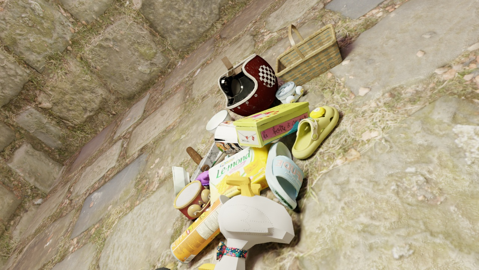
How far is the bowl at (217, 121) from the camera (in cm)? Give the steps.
Edge pixels: (206, 129), (229, 113)
Actual size across the line of sight: about 11.9 cm
Size in the image = sqrt((229 - 206)^2 + (129 - 113)^2) = 28 px
Focal length: about 340 px
Depth = focal length * actual size / size in the image = 340 * 11.9 / 28 = 144.5 cm
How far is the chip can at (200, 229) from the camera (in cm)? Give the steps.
Edge pixels: (172, 255), (229, 198)
Actual size across the line of sight: about 23.1 cm
Size in the image = sqrt((229 - 172)^2 + (255 - 198)^2) = 81 px
Depth = focal length * actual size / size in the image = 340 * 23.1 / 81 = 97.0 cm
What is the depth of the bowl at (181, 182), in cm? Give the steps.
Edge pixels: (173, 166), (176, 195)
Actual size across the line of sight: about 11.2 cm
Size in the image = sqrt((176 - 173)^2 + (195 - 166)^2) = 29 px
Depth = focal length * actual size / size in the image = 340 * 11.2 / 29 = 131.3 cm
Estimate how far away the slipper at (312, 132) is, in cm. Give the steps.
Edge pixels: (334, 107), (293, 156)
Actual size across the line of sight: about 18.7 cm
Size in the image = sqrt((334 - 293)^2 + (156 - 107)^2) = 64 px
Depth = focal length * actual size / size in the image = 340 * 18.7 / 64 = 99.3 cm
